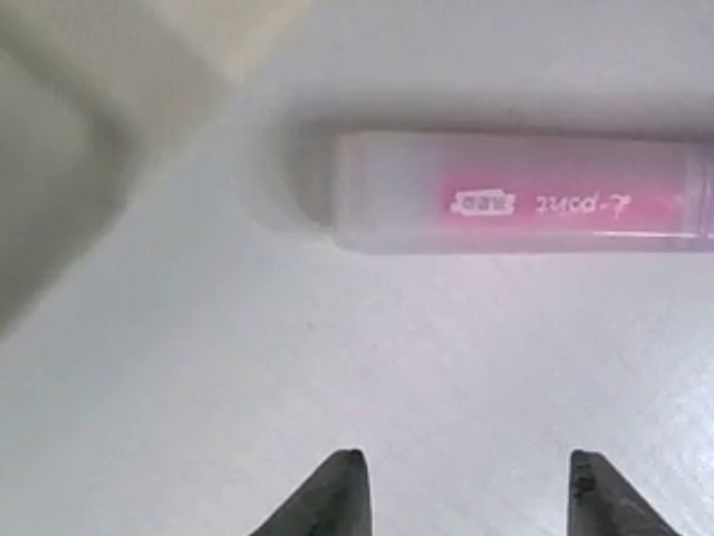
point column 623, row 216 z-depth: 204 mm
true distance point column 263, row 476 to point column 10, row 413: 50 mm
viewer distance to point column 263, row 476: 211 mm
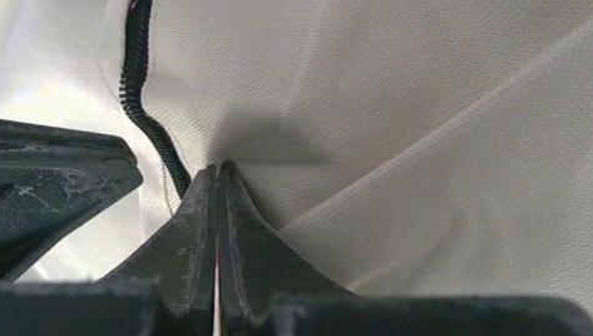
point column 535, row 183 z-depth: 108 mm
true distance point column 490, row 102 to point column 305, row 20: 42 mm
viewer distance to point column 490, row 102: 106 mm
